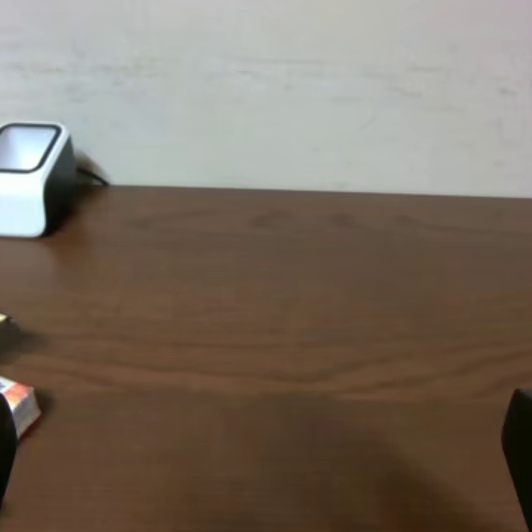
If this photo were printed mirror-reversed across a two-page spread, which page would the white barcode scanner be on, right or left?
right
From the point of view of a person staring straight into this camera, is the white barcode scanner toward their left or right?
right
